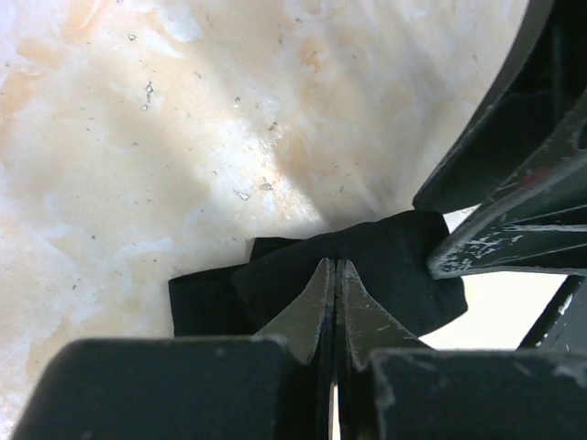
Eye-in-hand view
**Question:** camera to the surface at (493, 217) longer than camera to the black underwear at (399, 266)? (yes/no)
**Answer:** No.

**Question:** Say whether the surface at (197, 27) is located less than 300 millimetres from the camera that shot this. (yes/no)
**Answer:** Yes.

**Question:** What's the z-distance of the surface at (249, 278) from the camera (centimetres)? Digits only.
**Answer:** 14.7

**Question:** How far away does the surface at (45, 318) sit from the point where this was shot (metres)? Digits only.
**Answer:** 0.145

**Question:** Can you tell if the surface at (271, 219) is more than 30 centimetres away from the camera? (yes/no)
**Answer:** No.

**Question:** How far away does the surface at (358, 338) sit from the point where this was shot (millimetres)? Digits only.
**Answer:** 79

